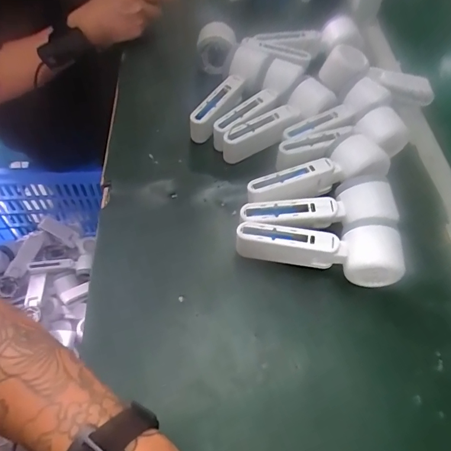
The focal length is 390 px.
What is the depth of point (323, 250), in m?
0.378
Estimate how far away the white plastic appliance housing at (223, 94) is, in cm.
51.7
